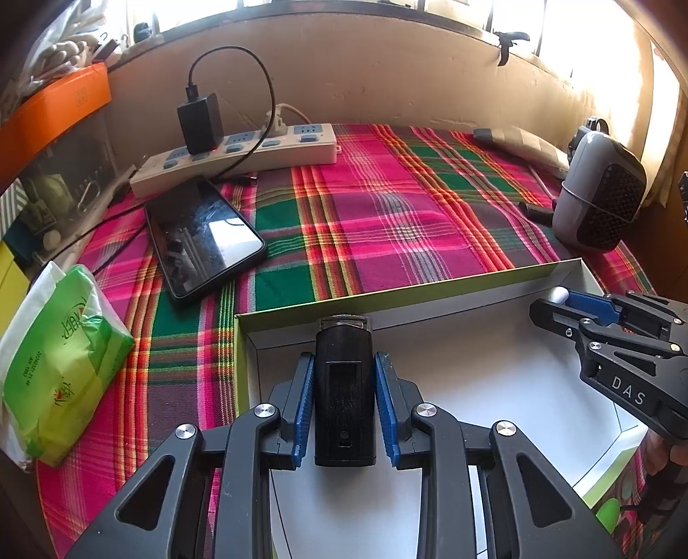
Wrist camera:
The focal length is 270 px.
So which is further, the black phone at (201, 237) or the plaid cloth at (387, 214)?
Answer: the plaid cloth
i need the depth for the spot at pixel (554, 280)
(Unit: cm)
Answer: Somewhere near 16 cm.
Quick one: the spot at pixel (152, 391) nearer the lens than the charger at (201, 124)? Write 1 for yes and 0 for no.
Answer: 1
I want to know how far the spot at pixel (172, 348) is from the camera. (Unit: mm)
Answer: That's 134 mm.
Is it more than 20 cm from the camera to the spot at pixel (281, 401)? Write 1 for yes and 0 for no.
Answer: 0
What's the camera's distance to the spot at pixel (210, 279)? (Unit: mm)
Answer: About 155 mm.
